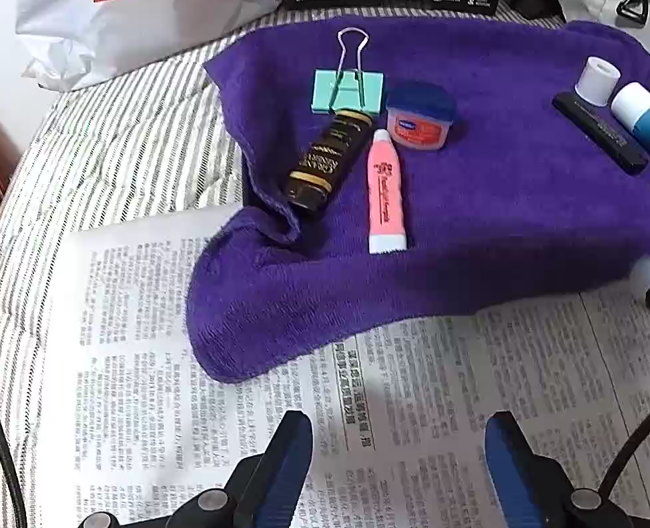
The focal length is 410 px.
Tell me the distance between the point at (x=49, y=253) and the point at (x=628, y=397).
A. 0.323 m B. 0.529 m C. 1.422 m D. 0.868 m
A.
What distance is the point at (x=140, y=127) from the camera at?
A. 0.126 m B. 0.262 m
B.
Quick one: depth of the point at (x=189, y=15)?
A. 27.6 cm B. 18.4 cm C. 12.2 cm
A.
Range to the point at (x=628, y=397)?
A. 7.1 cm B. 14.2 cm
B.
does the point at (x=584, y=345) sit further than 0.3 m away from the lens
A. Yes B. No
B.
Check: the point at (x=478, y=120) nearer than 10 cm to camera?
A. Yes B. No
B.
